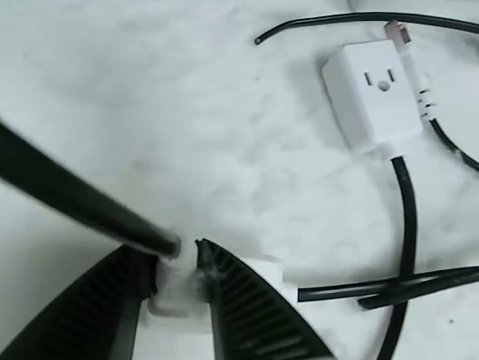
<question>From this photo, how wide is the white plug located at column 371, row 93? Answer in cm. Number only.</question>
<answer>3.7</answer>
